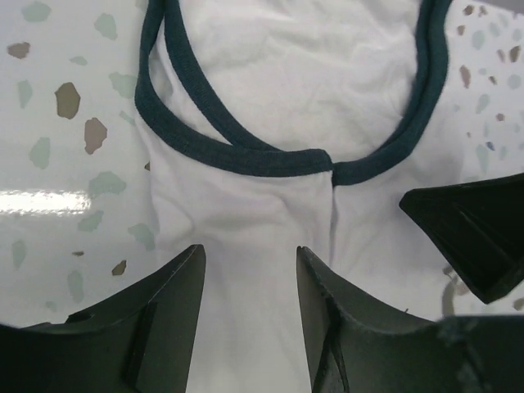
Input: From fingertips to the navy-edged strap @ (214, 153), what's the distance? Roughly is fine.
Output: 8 cm
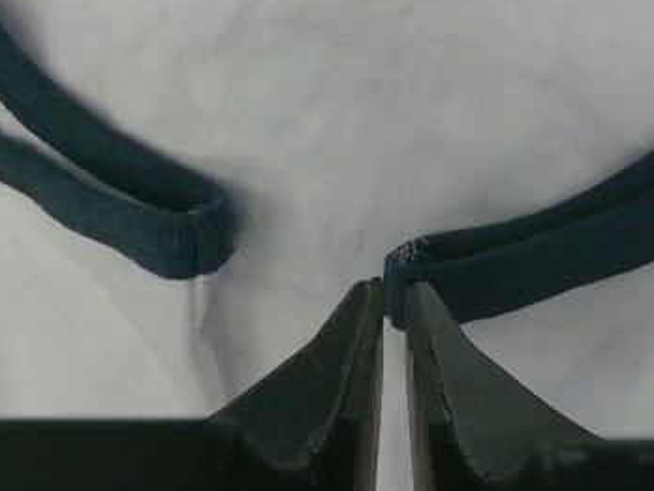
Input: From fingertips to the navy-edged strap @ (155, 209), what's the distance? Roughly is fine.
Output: 7 cm
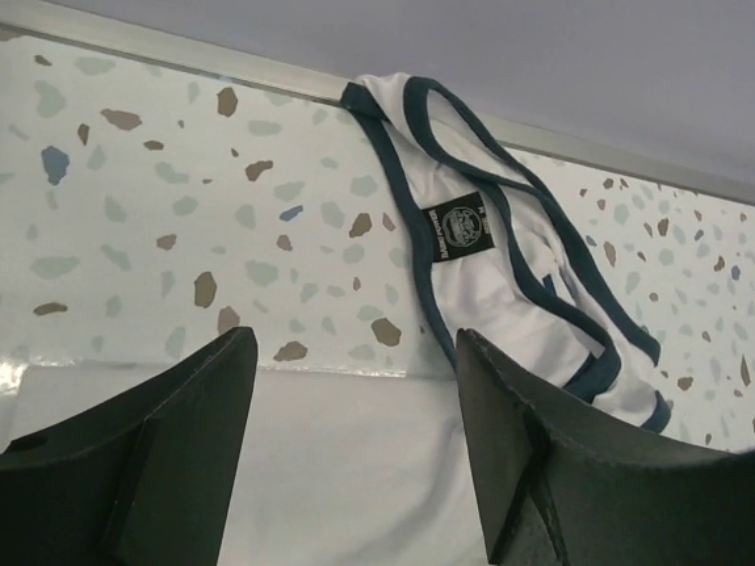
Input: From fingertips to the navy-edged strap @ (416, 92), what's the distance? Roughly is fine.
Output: 23 cm
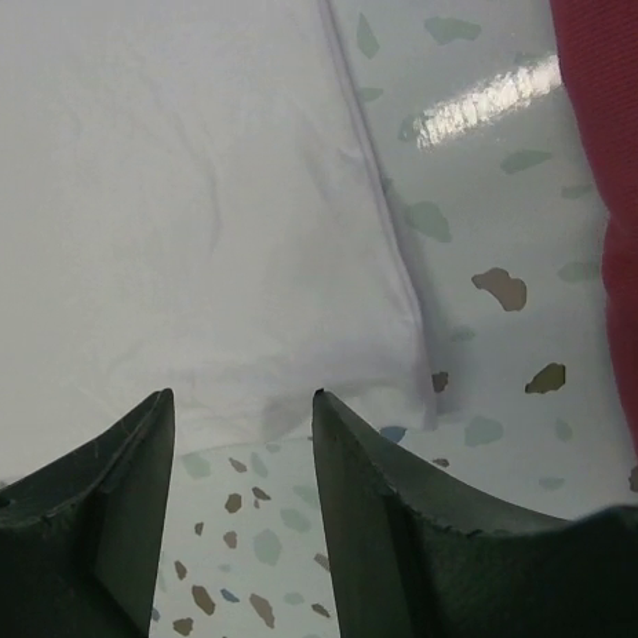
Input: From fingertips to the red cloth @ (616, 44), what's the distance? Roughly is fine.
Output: 14 cm
